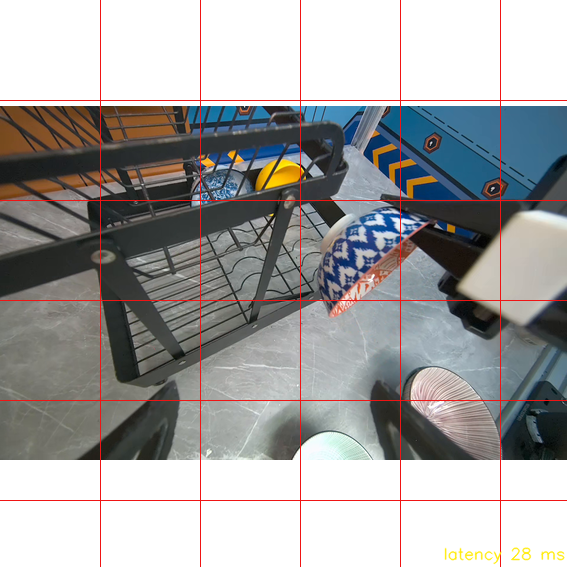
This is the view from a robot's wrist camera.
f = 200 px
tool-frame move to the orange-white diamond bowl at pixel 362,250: 6.4 cm right, 4.1 cm up, 7.5 cm forward
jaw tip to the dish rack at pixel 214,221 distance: 8.6 cm
